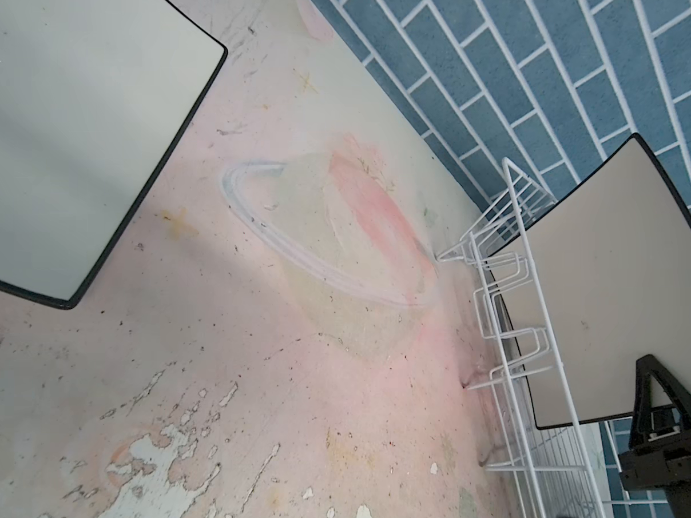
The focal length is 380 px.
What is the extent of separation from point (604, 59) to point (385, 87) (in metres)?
0.26

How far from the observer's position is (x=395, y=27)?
0.50 metres

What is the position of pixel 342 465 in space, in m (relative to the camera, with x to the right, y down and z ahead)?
(-0.002, 0.145, 0.272)

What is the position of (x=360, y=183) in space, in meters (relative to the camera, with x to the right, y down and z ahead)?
(0.016, -0.069, 0.413)

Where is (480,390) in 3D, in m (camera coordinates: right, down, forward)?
(0.164, 0.151, 0.442)

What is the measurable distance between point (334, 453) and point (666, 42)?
542 mm

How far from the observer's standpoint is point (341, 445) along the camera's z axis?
27.7 cm

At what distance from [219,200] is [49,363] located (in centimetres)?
13.9

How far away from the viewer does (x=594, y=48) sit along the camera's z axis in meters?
0.47

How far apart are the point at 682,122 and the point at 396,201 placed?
1.282ft

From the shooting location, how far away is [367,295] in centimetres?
35.9

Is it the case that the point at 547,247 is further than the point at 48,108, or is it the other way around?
the point at 547,247

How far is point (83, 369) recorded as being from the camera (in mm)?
192

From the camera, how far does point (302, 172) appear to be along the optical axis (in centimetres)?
35.7

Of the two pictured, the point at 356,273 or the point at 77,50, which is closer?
the point at 77,50

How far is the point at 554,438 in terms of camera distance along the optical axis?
53.2 centimetres

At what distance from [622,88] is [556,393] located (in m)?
0.36

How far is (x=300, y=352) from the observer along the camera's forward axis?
0.28 metres

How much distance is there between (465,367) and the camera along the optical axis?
436 millimetres

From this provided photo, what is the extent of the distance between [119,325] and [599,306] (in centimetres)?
41.5

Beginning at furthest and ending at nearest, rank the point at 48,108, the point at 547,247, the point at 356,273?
the point at 547,247 → the point at 356,273 → the point at 48,108

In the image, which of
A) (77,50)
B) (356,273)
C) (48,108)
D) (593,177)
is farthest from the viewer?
(593,177)

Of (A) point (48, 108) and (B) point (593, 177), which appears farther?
(B) point (593, 177)
